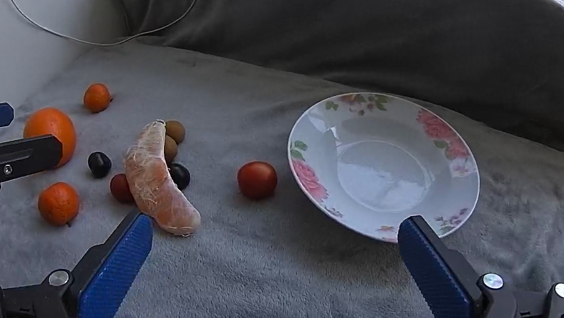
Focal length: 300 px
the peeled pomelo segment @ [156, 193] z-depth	21.5 cm
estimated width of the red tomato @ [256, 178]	3.1 cm
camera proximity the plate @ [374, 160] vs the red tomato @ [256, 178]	The red tomato
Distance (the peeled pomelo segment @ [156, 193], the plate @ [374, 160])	19.6 cm
